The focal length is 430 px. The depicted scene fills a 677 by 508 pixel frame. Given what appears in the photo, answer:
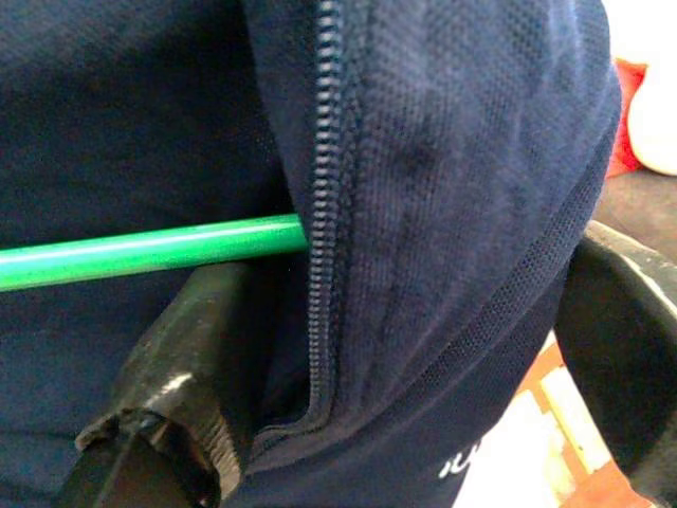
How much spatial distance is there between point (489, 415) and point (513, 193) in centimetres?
7.6

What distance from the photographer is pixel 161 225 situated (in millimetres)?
82

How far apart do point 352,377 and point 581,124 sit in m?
0.053

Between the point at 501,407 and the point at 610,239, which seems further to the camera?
the point at 501,407

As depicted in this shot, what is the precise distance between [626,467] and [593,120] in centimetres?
5.4

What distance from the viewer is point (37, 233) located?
3.26 inches

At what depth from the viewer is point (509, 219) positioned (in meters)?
0.063

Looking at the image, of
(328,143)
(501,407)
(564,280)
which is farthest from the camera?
(501,407)

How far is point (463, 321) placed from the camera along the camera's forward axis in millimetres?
70

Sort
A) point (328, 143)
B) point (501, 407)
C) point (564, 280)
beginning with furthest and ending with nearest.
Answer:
point (501, 407) → point (564, 280) → point (328, 143)

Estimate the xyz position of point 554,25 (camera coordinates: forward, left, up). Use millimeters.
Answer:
(58, -29, 31)

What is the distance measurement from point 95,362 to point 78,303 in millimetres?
17

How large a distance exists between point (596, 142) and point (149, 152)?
7.7 centimetres

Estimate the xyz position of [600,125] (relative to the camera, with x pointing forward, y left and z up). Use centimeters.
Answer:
(6.9, -4.2, 2.0)

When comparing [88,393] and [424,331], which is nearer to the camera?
[424,331]

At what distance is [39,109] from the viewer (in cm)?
7.0

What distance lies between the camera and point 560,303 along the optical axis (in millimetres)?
83

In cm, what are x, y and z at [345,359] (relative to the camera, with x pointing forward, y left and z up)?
(6.2, -0.1, -1.6)

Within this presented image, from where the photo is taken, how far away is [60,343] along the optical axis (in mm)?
97

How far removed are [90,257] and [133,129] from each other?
24 millimetres

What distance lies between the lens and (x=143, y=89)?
0.233 feet

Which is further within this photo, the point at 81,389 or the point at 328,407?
the point at 81,389

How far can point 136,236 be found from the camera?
7.6cm
